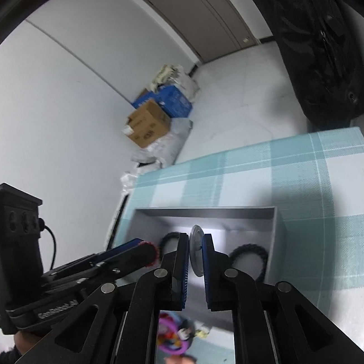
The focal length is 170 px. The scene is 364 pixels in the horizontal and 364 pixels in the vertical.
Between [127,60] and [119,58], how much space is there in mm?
95

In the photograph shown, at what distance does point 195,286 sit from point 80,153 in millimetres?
1063

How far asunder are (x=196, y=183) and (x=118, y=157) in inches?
40.14

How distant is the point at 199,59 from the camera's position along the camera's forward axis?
196.5 cm

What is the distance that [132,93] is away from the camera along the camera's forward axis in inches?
49.75

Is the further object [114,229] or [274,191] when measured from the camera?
[114,229]

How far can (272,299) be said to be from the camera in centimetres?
5.6

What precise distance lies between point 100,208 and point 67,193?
0.246 metres

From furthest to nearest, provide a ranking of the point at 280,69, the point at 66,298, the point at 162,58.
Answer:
the point at 162,58 → the point at 280,69 → the point at 66,298

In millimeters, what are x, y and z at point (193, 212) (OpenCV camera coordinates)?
(11, 31, 174)

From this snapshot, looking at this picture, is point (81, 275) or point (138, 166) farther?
point (138, 166)

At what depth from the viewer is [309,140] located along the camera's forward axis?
176 millimetres

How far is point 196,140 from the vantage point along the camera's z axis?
1.096 metres

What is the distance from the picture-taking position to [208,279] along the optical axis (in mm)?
72

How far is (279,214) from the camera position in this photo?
11.1 cm

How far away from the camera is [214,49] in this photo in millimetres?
1780

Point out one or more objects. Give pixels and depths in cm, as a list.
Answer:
- badge (196, 251): 12.0 cm

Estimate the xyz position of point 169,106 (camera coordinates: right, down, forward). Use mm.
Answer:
(-94, -560, 1190)
